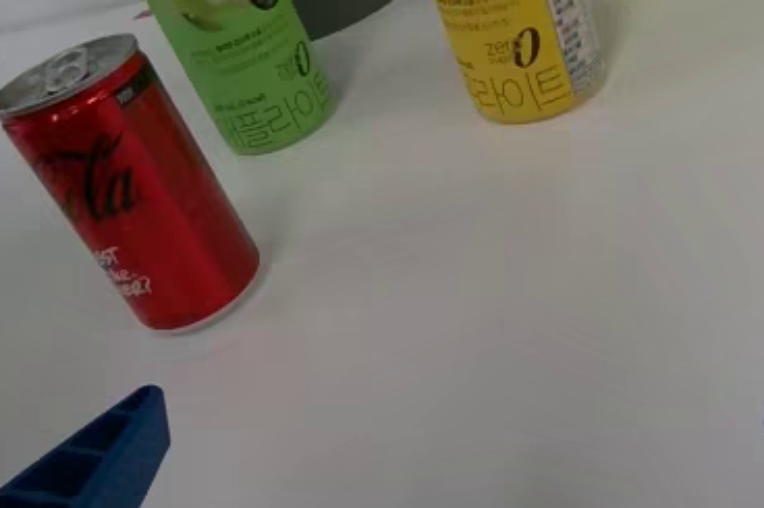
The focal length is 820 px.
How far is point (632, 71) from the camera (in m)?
0.374
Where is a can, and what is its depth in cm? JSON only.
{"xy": [106, 137], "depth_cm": 26.9}
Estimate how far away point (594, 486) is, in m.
0.204
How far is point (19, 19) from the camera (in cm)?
82.9
